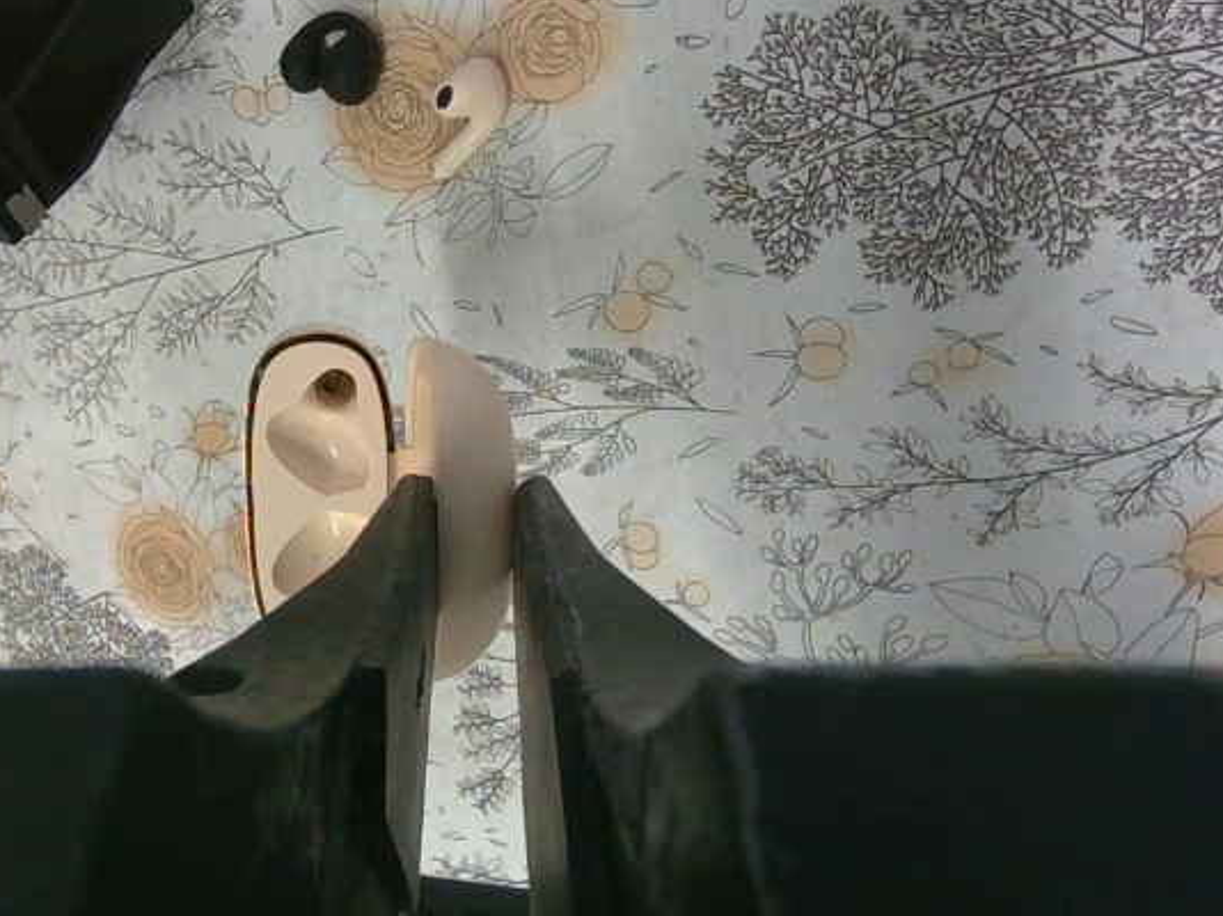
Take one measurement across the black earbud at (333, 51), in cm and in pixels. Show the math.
Actual span: about 2.0 cm
Edge pixels: (324, 89), (344, 12)
Span in pixels = sqrt((344 - 324)^2 + (89 - 12)^2) = 80 px
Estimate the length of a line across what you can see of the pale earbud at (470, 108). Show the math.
Actual span: about 2.4 cm
Edge pixels: (469, 157), (473, 59)
Span in pixels = sqrt((473 - 469)^2 + (157 - 59)^2) = 98 px
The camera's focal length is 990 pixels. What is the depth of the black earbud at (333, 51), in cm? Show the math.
Distance from the camera = focal length * actual span / span in pixels = 990 * 2.0 / 80 = 24.8 cm
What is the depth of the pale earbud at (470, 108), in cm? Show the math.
Distance from the camera = focal length * actual span / span in pixels = 990 * 2.4 / 98 = 24.2 cm
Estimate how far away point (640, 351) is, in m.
0.248
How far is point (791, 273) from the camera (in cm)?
23.0
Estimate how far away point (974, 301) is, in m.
0.217
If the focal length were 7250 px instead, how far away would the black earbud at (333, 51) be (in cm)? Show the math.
Distance from the camera = focal length * actual span / span in pixels = 7250 * 2.0 / 80 = 181.2 cm
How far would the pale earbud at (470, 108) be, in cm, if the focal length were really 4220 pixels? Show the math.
Distance from the camera = focal length * actual span / span in pixels = 4220 * 2.4 / 98 = 103.3 cm
